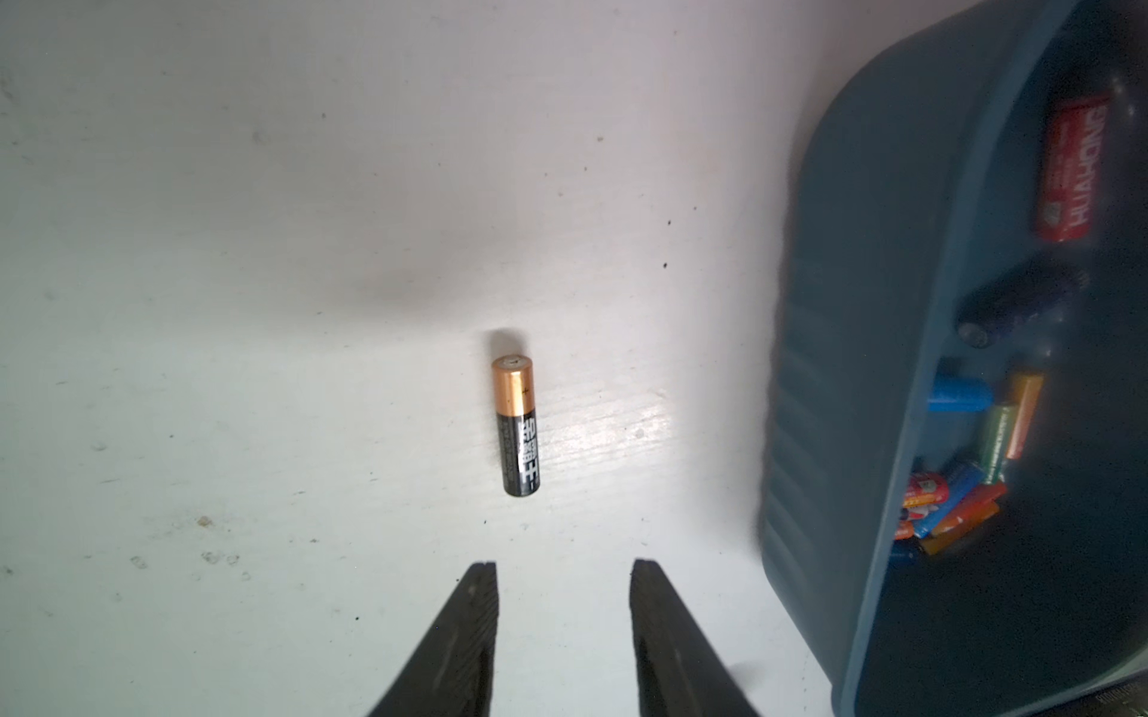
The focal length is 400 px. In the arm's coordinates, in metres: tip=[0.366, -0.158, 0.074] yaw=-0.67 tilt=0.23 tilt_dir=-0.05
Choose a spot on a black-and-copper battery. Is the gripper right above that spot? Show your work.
Black-and-copper battery: at (517, 428)
Where the gripper would land: (542, 454)
Error right in the image ≈ -0.009 m
Error up in the image ≈ 0.012 m
Image right, in the arm's axes = (cos(yaw), sin(yaw)) = (cos(-0.67), sin(-0.67)) = (0.784, -0.621)
Image up, in the arm's axes = (-sin(yaw), cos(yaw)) = (0.621, 0.784)
Move = error right × image right + error up × image up = -0.009 × (0.784, -0.621) + 0.012 × (0.621, 0.784) = (0.000, 0.015) m
Goal = tip + move = (0.366, -0.158) + (0.000, 0.015) = (0.366, -0.143) m
Length of the move = √(0.000² + 0.015²) = 0.015 m
Lined up (within 0.02 m)? 0.015 < 0.02, so yes
